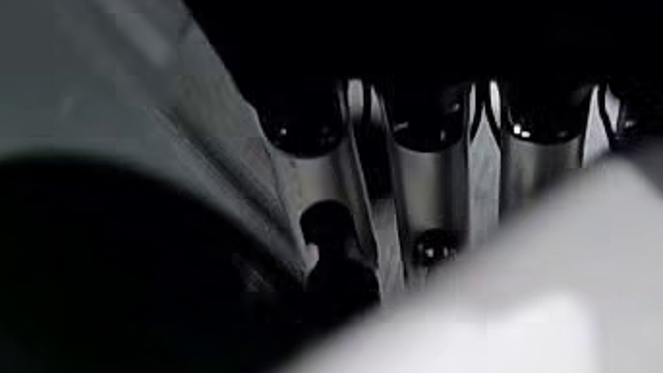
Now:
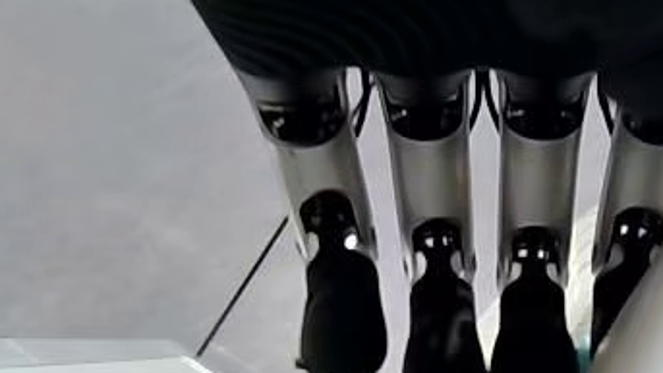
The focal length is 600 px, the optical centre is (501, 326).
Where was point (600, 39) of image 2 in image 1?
on the gripper
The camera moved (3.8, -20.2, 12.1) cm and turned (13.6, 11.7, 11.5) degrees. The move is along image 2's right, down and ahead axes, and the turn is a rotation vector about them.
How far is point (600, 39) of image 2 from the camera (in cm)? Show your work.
Match in image 1: it moves with the camera, so can't triangulate
Estimated depth ≈ 6.9 cm
